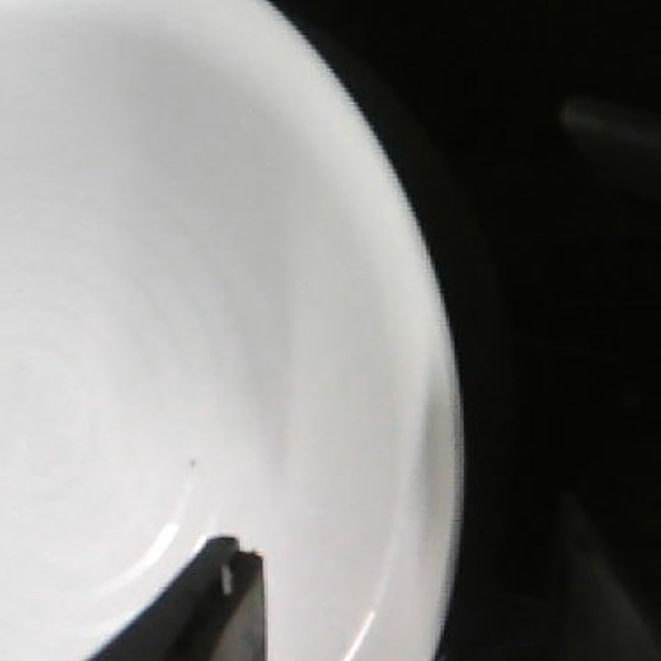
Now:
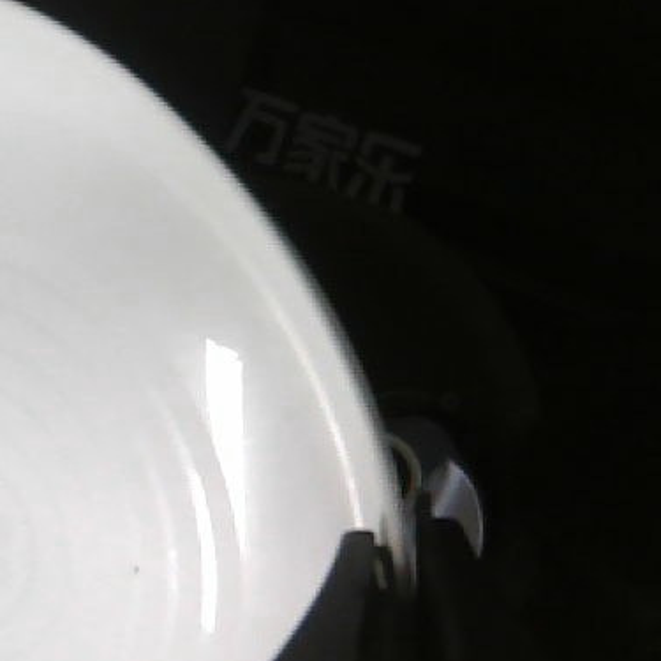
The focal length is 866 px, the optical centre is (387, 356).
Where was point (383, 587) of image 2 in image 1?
on the gripper
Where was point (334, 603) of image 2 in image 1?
on the gripper
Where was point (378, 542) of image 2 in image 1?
on the gripper
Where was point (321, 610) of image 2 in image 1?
on the gripper
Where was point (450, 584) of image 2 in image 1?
on the gripper
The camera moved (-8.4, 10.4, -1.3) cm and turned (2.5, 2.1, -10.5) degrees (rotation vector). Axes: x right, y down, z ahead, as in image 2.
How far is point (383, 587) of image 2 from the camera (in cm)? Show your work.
Match in image 1: it moves with the camera, so can't triangulate
Estimated depth ≈ 9.4 cm
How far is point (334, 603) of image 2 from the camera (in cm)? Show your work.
Match in image 1: it moves with the camera, so can't triangulate
Estimated depth ≈ 9.1 cm
